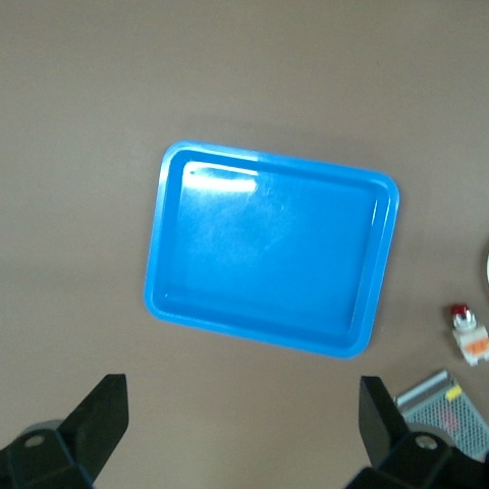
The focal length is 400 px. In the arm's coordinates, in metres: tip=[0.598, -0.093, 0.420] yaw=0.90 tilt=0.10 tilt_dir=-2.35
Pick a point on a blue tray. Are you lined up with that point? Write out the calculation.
Blue tray: pixel (270, 250)
Going straight down, the gripper lands at: (289, 269)
Offset right in the picture ≈ -0.027 m
Offset up in the picture ≈ 0.028 m
Picture right, in the arm's axes = (cos(yaw), sin(yaw)) = (cos(0.90), sin(0.90)) = (0.622, 0.783)
Picture up, in the arm's axes = (-sin(yaw), cos(yaw)) = (-0.783, 0.622)
Move = offset right · picture right + offset up · picture up = -0.027 · (0.622, 0.783) + 0.028 · (-0.783, 0.622) = (-0.039, -0.004) m
Goal = tip + move = (0.598, -0.093) + (-0.039, -0.004) = (0.559, -0.097) m
Distance to move = √((-0.039)² + (-0.004)²) = 0.039 m
Lined up (within 0.02 m)? 0.039 ≥ 0.02, so no
